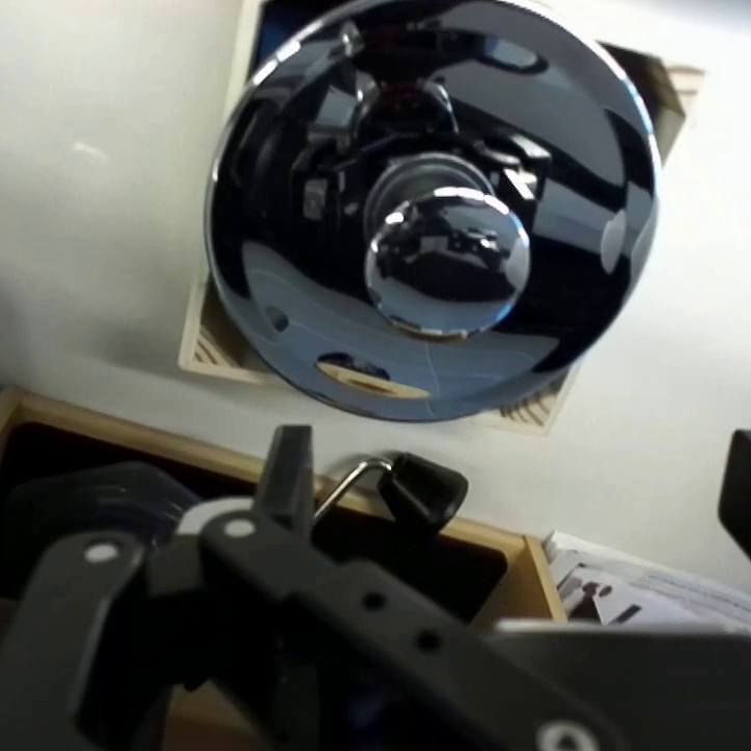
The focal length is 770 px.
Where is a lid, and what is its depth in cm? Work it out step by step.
Location: (433, 201)
Edge pixels: (207, 210), (654, 210)
Span in the image = 654 - 207 = 447 px
Physical span: about 12.2 cm
Distance = focal length * physical span / span in the image = 770 * 12.2 / 447 = 21.0 cm
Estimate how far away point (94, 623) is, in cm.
9.3
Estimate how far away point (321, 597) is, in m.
0.091
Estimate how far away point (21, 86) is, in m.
0.259
